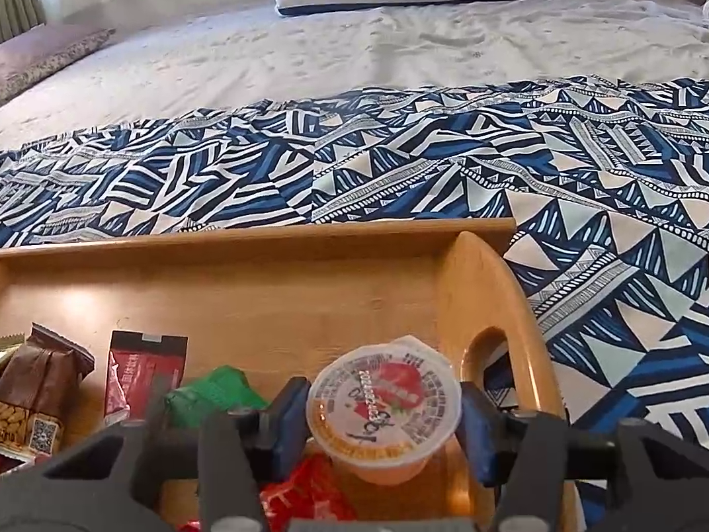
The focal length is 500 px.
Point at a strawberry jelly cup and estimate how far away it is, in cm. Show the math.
Location: (386, 404)
Opposite edges: (336, 462), (433, 349)
Apparent size = √((433 − 336)² + (462 − 349)²) = 149 px
Real size ≈ 4.2 cm
Distance = focal length × real size / apparent size = 500 × 4.2 / 149 = 14.1 cm
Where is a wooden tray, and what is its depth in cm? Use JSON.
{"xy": [272, 303], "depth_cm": 24.1}
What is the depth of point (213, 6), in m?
1.297
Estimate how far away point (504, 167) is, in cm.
33.9
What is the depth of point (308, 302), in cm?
24.0
